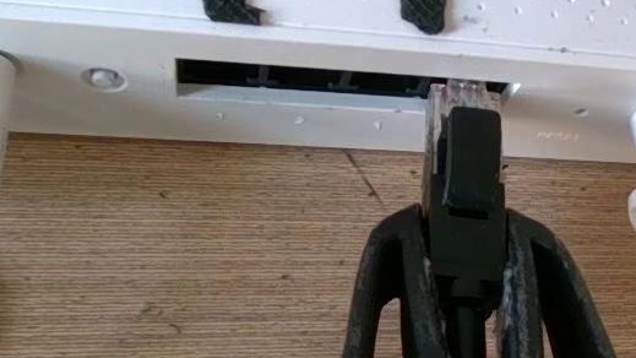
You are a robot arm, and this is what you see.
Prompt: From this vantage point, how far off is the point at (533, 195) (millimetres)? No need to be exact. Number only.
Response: 171

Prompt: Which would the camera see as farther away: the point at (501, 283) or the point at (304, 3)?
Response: point at (304, 3)

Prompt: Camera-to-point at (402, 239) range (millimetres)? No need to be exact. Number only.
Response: 115

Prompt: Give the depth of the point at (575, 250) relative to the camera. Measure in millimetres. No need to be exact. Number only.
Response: 165

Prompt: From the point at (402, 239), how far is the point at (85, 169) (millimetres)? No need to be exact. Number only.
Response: 73

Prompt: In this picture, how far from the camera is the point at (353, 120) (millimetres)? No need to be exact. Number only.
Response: 158

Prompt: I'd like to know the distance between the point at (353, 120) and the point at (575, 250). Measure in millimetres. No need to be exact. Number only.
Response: 55

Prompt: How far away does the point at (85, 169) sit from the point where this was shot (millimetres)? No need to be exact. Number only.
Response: 160

